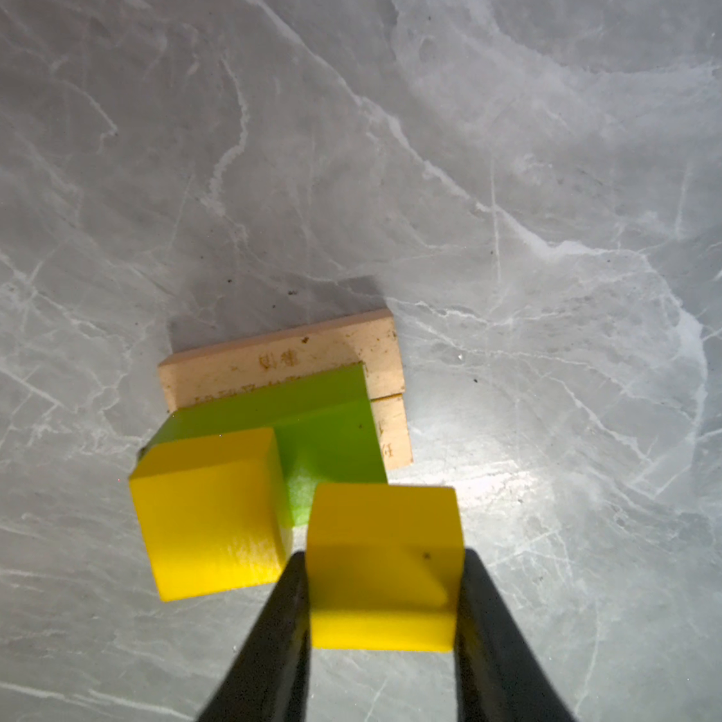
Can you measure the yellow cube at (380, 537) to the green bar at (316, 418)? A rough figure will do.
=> About 4 cm
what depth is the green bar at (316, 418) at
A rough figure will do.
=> About 11 cm
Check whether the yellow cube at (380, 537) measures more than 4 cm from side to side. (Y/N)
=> N
